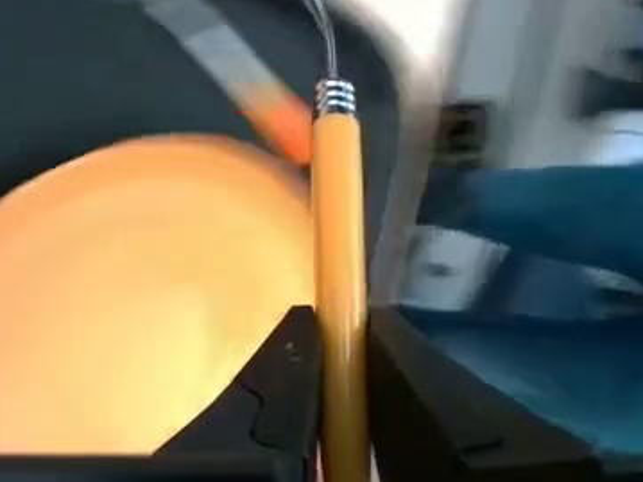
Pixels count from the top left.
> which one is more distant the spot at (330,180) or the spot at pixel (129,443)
The spot at pixel (129,443).
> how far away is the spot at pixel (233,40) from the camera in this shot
Around 31.3 cm.
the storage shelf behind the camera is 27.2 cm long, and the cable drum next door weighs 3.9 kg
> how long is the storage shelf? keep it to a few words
27.2 cm
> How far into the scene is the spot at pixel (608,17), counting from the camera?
Around 266.3 cm.
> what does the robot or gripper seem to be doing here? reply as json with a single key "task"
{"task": "holding a long-handled tool or utensil"}
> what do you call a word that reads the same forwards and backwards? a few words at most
a palindrome
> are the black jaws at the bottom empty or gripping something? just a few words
gripping something
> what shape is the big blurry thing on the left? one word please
round
